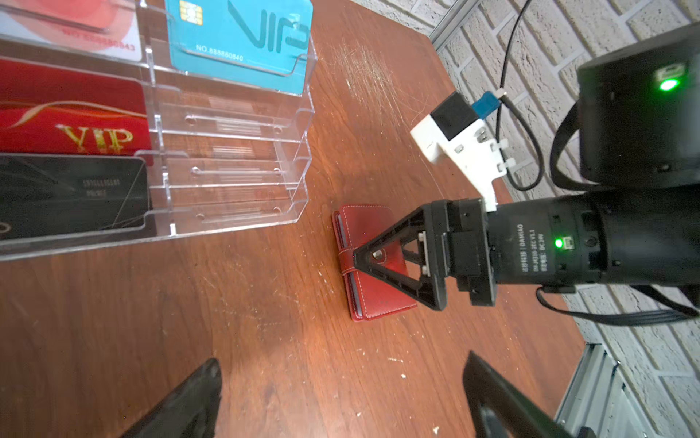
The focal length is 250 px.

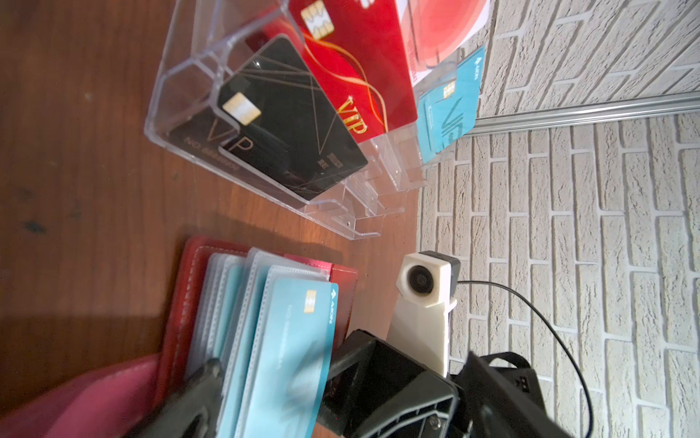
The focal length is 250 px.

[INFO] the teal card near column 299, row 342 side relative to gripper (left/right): left
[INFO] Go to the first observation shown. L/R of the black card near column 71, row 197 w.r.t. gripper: left
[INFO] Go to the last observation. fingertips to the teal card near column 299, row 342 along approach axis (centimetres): 2.5
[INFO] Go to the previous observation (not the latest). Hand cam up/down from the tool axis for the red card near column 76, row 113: up
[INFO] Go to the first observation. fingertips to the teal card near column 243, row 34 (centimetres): 19.0
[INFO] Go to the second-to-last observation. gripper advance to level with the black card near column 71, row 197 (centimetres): 6.6
